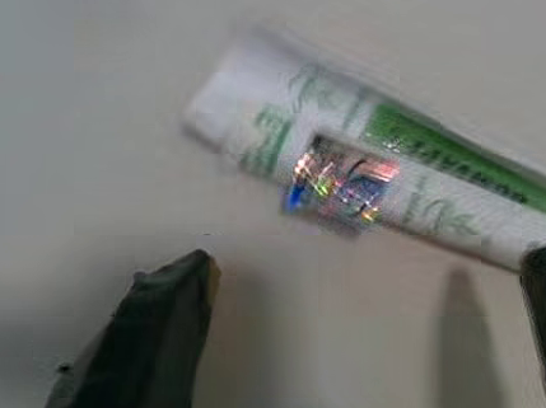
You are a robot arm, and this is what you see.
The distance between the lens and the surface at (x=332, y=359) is 0.11 meters.
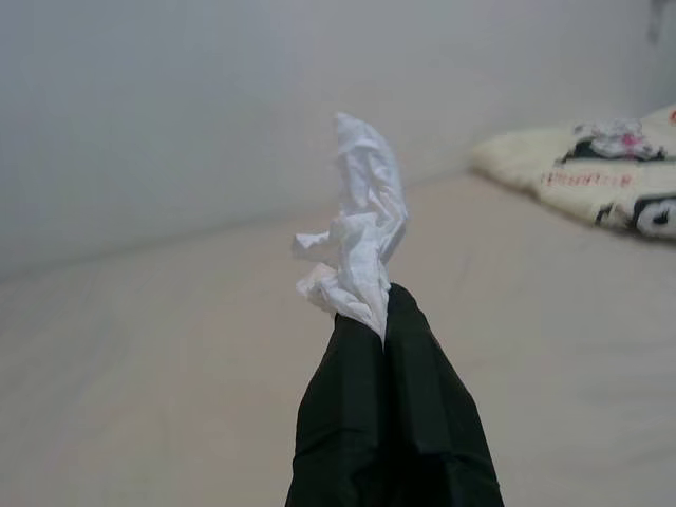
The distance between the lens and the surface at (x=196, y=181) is 0.87 meters.
